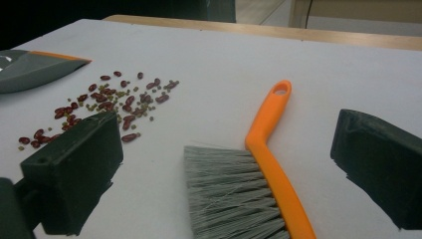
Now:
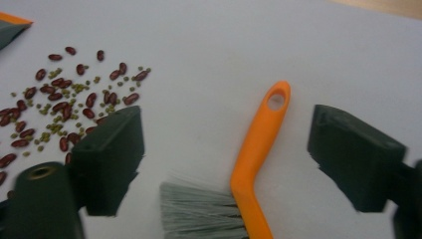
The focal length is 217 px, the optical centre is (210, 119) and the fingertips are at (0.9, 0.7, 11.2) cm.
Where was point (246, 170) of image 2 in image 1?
[259, 132]
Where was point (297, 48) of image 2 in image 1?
[294, 65]
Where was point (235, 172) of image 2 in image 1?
[250, 133]
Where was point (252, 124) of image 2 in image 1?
[262, 105]
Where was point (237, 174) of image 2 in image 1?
[251, 134]
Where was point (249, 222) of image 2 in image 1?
[264, 167]
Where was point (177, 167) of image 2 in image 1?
[198, 138]
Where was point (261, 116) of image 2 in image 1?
[269, 98]
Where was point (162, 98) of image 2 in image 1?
[187, 97]
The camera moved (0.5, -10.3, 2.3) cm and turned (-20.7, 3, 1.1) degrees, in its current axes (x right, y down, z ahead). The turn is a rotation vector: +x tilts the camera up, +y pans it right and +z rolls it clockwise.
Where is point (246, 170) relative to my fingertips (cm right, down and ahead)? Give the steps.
In image 1: (259, 132)
Lens distortion: small
With the camera's turn undone = (259, 132) rotated by (20.7, -3, -1.1) degrees = (248, 51)
Parallax in y = 51 - 170 = -119 px
Pixels from centre = 51 - 119 = -68 px
Depth = (focal length * move down - pixels from centre * move ahead) / parallax = (217 * (-10.3) - (-68) * 2.3) / (-119) = (-2235.1 - (-156.4)) / (-119) = -2078.7 / (-119) = 17.5 cm
Right of the camera = (x - centre x) * depth / focal length = (246 - 210) * 17.5 / 217 = 2.9 cm
Down from the camera = (y - centre y) * depth / focal length = (170 - 119) * 17.5 / 217 = 4.1 cm
Offset = (right, down, depth) - fingertips = (2.9, 4.1, 17.5) - (0.9, 0.7, 11.2) = (2.0, 3.4, 6.3) cm
Between the fingers? no
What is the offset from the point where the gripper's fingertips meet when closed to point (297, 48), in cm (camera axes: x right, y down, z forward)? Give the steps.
In image 1: (294, 65)
Lens distortion: small
With the camera's turn undone = (294, 65) rotated by (20.7, -3, -1.1) degrees = (293, -31)
Parallax in y = -31 - 48 = -79 px
Pixels from centre = -31 - 119 = -150 px
Depth = (focal length * move down - pixels from centre * move ahead) / parallax = (217 * (-10.3) - (-150) * 2.3) / (-79) = (-2235.1 - (-345)) / (-79) = -1890.1 / (-79) = 23.9 cm
Right of the camera = (x - centre x) * depth / focal length = (297 - 210) * 23.9 / 217 = 9.6 cm
Down from the camera = (y - centre y) * depth / focal length = (48 - 119) * 23.9 / 217 = -7.8 cm
Offset = (right, down, depth) - fingertips = (9.6, -7.8, 23.9) - (0.9, 0.7, 11.2) = (8.7, -8.5, 12.7) cm
Between the fingers? no
